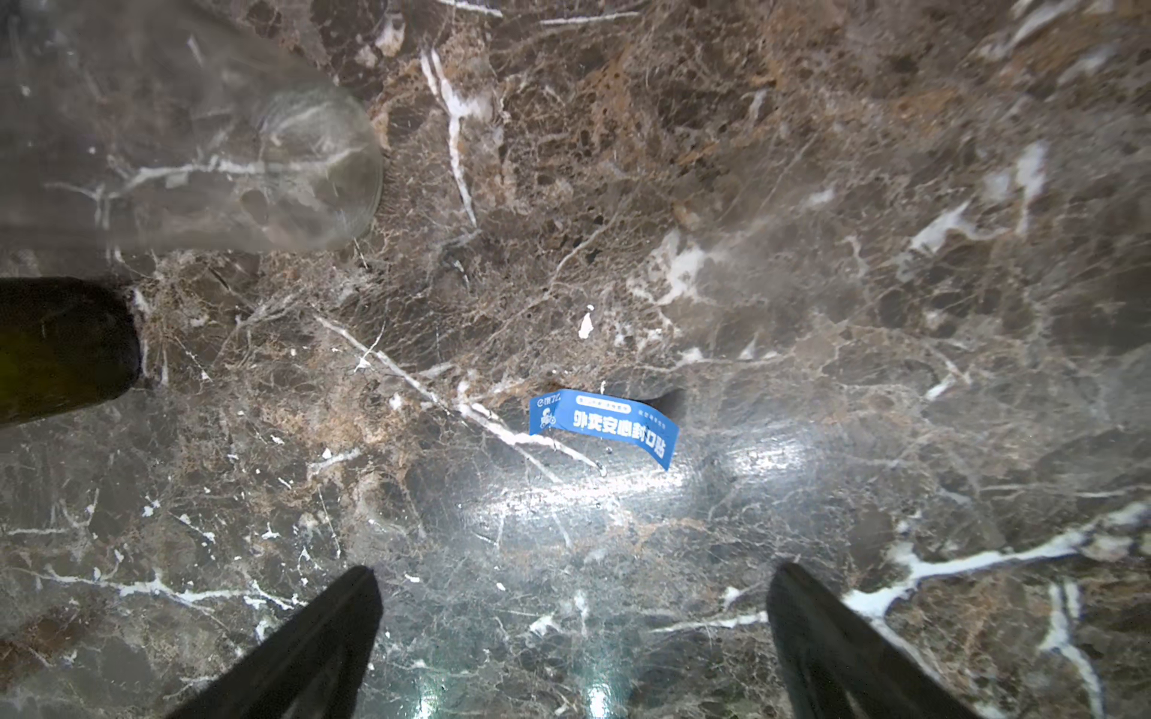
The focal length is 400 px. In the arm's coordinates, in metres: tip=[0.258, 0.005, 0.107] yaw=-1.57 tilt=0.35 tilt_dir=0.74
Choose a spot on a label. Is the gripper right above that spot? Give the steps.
Label: at (602, 426)
Going straight down, the gripper lands at: (627, 429)
Error right in the image ≈ -0.012 m
Error up in the image ≈ 0.000 m
Image right, in the arm's axes = (cos(yaw), sin(yaw)) = (cos(-1.57), sin(-1.57)) = (0.001, -1.000)
Image up, in the arm's axes = (-sin(yaw), cos(yaw)) = (1.000, 0.001)
Move = error right × image right + error up × image up = -0.012 × (0.001, -1.000) + 0.000 × (1.000, 0.001) = (0.000, 0.012) m
New position = tip + move = (0.258, 0.005) + (0.000, 0.012) = (0.258, 0.017) m
Distance to move = √(0.000² + 0.012²) = 0.012 m
Lined up (within 0.02 m)? 0.012 < 0.02, so yes
